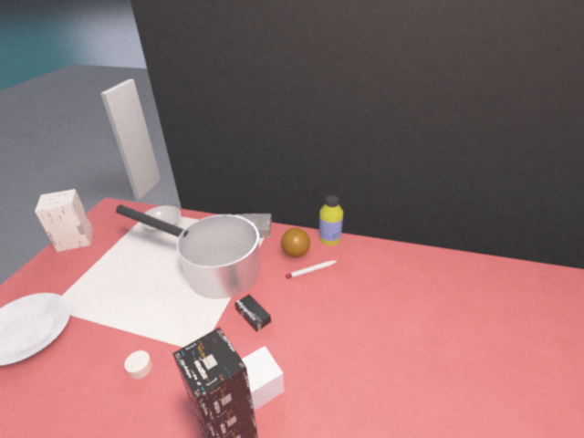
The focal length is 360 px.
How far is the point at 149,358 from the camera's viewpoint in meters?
0.625

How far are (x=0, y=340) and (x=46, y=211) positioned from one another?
280 millimetres

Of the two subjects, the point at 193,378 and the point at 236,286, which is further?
the point at 236,286

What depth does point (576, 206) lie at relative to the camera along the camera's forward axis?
109.5cm

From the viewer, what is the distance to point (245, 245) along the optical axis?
2.819 ft

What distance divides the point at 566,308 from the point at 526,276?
0.316 ft

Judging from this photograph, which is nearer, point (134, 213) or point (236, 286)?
point (236, 286)

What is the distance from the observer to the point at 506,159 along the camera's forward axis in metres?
1.064

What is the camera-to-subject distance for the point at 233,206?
1445 millimetres

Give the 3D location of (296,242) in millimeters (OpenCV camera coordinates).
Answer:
(9, 52, 806)

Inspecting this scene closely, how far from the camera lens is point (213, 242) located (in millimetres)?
864

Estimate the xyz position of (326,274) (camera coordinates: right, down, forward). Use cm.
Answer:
(7.6, 12.3, 80.8)

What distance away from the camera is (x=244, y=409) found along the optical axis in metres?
0.463

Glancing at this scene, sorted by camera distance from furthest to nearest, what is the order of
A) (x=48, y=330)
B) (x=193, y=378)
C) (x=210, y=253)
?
1. (x=210, y=253)
2. (x=48, y=330)
3. (x=193, y=378)

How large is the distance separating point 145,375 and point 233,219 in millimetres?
358

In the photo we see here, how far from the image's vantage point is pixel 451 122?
3.420 feet

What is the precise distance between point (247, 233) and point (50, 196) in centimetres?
47.2

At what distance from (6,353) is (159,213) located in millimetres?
441

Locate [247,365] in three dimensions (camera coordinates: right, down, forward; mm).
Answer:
(-70, 232, 574)

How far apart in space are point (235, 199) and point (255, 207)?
8.2cm

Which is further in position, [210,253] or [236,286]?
[210,253]

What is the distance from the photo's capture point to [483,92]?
975 millimetres

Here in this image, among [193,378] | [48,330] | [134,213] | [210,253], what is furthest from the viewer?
[210,253]
